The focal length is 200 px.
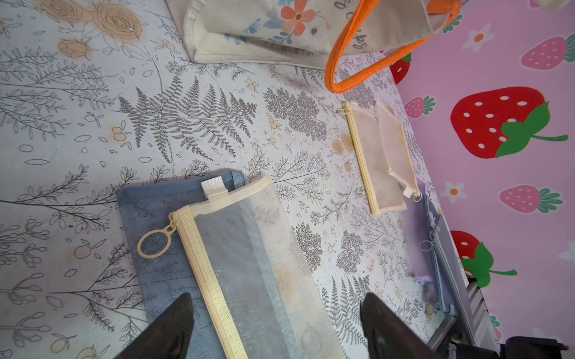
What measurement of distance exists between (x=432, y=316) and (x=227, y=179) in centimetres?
46.2

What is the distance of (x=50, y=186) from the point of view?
0.497 ft

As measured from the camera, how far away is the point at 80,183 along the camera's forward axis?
16.1 centimetres

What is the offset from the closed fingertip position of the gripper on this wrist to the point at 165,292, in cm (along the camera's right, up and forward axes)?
(-9.9, -3.4, 7.7)

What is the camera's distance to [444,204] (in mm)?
613

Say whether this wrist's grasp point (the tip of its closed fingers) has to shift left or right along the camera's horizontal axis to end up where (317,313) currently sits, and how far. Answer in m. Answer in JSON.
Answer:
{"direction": "right", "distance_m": 0.045}

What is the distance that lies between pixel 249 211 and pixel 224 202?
3.2 cm

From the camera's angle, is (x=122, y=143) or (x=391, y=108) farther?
(x=391, y=108)

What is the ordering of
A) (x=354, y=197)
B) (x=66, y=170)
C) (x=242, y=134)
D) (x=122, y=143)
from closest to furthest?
1. (x=66, y=170)
2. (x=122, y=143)
3. (x=242, y=134)
4. (x=354, y=197)

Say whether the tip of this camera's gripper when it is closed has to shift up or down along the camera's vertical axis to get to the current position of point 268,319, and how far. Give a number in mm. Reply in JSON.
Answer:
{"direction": "down", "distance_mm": 81}

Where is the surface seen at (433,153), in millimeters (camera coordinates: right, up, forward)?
(479, 97, 632)

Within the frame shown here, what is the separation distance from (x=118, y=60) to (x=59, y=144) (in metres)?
0.10

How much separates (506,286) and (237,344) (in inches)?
28.25

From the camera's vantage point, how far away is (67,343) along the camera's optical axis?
0.13 metres

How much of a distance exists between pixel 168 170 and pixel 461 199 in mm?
745

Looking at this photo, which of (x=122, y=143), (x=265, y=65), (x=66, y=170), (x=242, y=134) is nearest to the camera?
(x=66, y=170)

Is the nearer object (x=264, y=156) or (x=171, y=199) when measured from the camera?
(x=171, y=199)

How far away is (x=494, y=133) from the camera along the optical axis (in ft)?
1.73

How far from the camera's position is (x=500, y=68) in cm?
51.8

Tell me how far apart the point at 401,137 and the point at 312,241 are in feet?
1.33

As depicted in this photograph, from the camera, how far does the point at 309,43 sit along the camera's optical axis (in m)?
0.27

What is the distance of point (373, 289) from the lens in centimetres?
31.6

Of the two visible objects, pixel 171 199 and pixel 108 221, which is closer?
pixel 108 221

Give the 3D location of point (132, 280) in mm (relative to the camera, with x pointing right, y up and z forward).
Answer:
(-120, -71, 162)

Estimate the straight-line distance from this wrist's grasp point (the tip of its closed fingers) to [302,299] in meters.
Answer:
0.17

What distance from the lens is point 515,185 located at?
1.650 feet

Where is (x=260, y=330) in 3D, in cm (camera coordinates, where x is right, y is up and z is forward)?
(-2.0, -13.8, 20.5)
